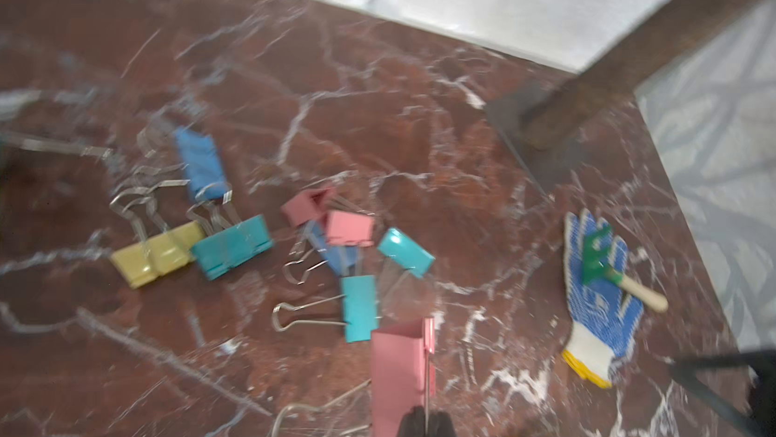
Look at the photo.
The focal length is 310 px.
Keeping the teal clip located at (358, 286) visible while masking the blue-dotted white glove, from which side of the image should a card slide in: left or right?
A) left
B) right
Answer:
B) right
If the camera's far clipping plane were pulled steadily inward, which of the pink clip located at (349, 226) or the blue-dotted white glove would get clipped first?
A) the blue-dotted white glove
B) the pink clip
Answer:
A) the blue-dotted white glove
Split the photo with one vertical cut so the pink clip located at (349, 226) and the blue-dotted white glove land in different parts: is the pink clip located at (349, 226) in the left or right part?
A) left
B) right
Answer:
A) left
If the lens is focused on the pink clip located at (349, 226), should I tell the photographer to turn the focus farther or nearer to sharpen the blue-dotted white glove?
A) nearer
B) farther
Answer:
B) farther
